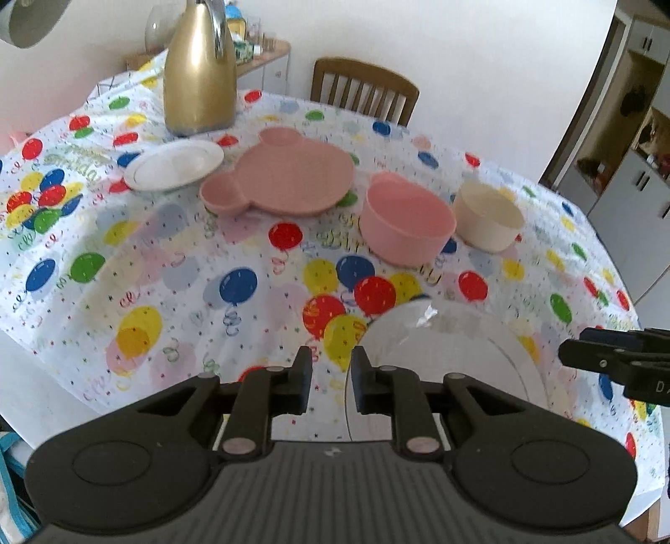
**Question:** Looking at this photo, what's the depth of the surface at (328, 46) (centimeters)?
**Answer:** Around 104.1 cm.

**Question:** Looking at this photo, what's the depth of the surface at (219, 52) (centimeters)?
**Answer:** Around 36.6 cm.

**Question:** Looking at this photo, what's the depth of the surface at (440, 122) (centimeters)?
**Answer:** Around 119.7 cm.

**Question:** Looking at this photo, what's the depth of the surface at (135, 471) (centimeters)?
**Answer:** Around 4.4 cm.

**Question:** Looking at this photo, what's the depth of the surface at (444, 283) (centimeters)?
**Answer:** Around 36.0 cm.

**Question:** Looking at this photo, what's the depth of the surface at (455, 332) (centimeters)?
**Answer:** Around 20.5 cm.

